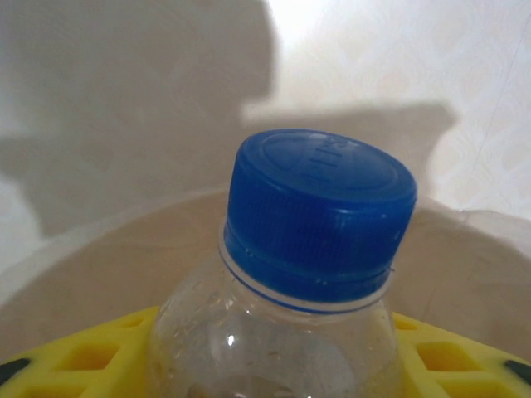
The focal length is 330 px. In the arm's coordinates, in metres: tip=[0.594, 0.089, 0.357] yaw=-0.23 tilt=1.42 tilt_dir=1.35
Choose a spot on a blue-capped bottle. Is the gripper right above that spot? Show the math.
Blue-capped bottle: at (284, 318)
Going straight down, the gripper lands at: (267, 327)
Error right in the image ≈ 0.005 m
Error up in the image ≈ -0.013 m (as if seen from straight overhead; perspective puts the point's pixel above the landing spot)
Image right, in the arm's axes = (cos(yaw), sin(yaw)) = (cos(-0.23), sin(-0.23)) = (0.974, -0.228)
Image up, in the arm's axes = (-sin(yaw), cos(yaw)) = (0.228, 0.974)
Move = error right × image right + error up × image up = 0.005 × (0.974, -0.228) + (-0.013) × (0.228, 0.974) = (0.002, -0.014) m
Target = tip + move = (0.594, 0.089) + (0.002, -0.014) = (0.596, 0.075) m
Distance to move = √(0.002² + (-0.014)²) = 0.014 m
Lined up (within 0.02 m)? 0.014 < 0.02, so yes
